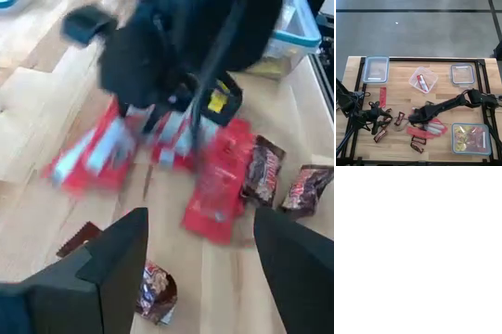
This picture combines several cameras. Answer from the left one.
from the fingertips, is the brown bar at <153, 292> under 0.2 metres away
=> Yes
